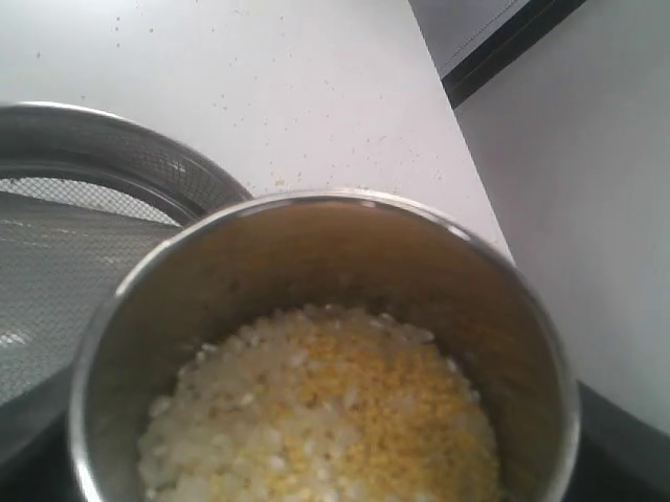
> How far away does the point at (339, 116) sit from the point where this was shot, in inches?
20.0
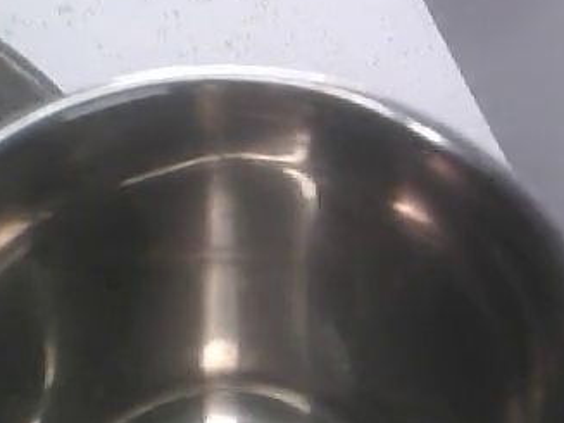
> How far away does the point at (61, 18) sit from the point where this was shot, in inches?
16.1
